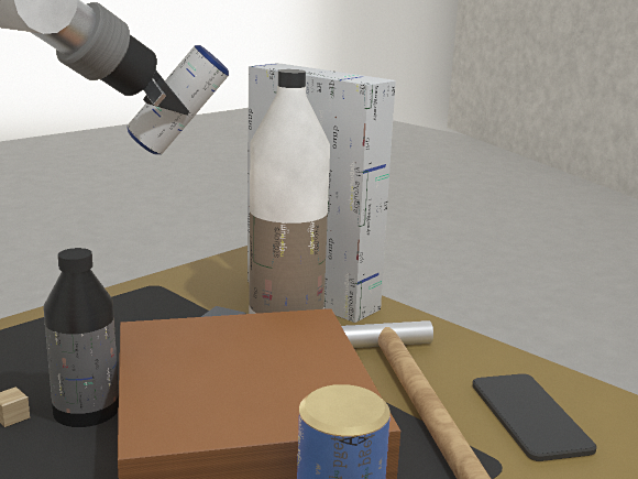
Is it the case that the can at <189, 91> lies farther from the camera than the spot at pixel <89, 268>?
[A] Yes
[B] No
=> A
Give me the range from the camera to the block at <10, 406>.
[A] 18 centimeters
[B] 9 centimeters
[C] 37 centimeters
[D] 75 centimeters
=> D
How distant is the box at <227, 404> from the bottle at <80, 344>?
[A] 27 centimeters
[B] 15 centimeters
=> B
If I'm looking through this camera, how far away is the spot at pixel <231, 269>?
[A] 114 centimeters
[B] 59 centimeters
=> A
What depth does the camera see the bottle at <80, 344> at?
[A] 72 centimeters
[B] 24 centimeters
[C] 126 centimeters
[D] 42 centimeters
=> A
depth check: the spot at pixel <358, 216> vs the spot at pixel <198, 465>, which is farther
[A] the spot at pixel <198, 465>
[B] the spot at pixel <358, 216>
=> B
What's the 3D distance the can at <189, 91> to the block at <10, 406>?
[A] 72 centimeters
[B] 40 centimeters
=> B
